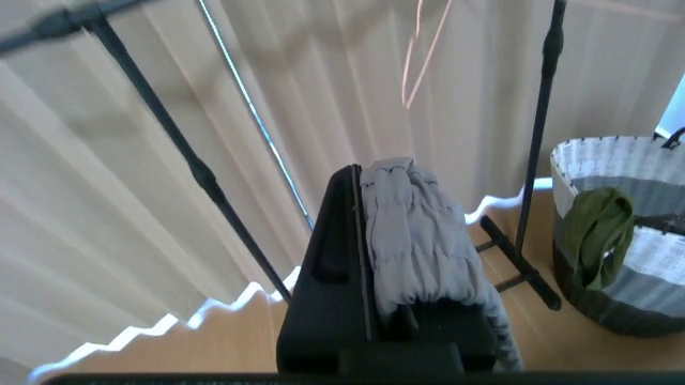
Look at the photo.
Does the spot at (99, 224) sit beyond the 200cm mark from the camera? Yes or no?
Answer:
No
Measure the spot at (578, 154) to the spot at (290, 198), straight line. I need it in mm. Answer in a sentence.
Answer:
The Euclidean distance from the spot at (578, 154) to the spot at (290, 198) measures 832mm.
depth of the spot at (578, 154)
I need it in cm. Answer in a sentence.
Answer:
Looking through the camera, the spot at (578, 154) is about 96.6cm away.
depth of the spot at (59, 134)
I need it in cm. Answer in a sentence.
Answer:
Measured from the camera, the spot at (59, 134) is 77.8cm away.
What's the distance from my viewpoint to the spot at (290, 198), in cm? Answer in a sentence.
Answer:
The spot at (290, 198) sits 108.6cm from the camera.
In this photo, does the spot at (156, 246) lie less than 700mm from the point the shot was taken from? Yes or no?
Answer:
No
